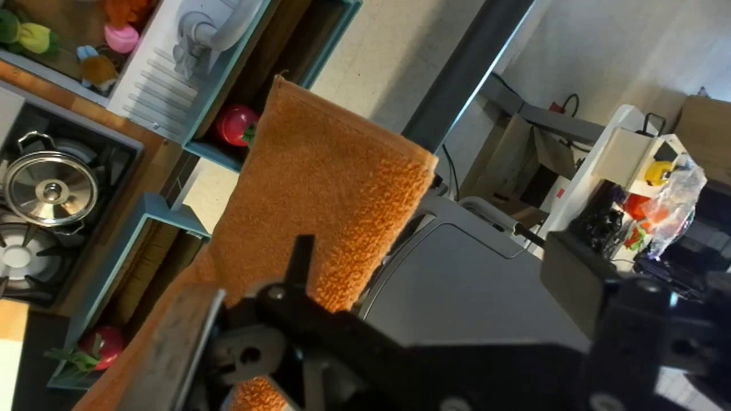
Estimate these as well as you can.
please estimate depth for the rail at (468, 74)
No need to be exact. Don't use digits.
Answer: eight inches
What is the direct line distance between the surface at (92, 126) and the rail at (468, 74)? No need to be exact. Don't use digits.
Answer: twenty-one inches
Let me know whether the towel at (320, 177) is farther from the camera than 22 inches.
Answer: no
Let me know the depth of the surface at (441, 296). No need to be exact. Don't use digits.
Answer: thirty-six inches
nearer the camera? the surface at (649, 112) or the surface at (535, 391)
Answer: the surface at (535, 391)
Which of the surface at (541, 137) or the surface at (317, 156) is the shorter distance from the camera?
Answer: the surface at (317, 156)
